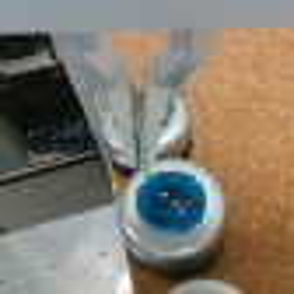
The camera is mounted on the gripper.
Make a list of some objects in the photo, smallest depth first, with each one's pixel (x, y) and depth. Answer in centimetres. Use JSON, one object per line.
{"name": "silver round container", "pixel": [169, 253], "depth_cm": 20.9}
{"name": "blue gel disc", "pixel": [173, 201], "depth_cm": 21.2}
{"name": "silver round container", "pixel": [176, 131], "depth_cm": 25.5}

